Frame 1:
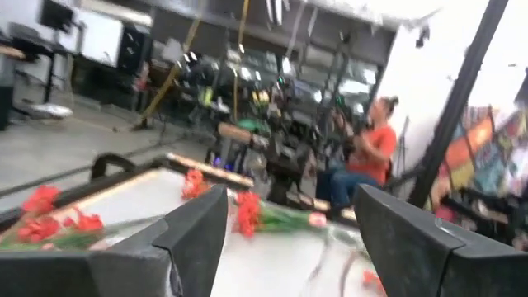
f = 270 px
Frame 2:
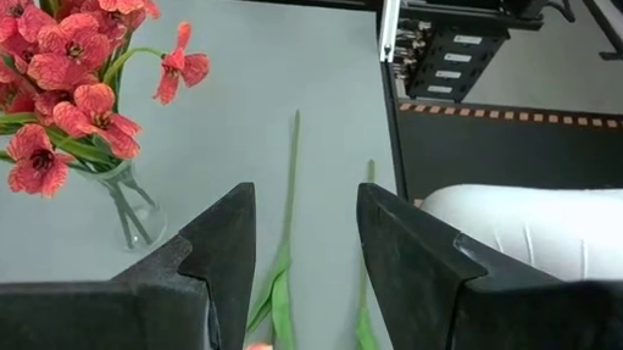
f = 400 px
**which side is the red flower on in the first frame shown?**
Left.

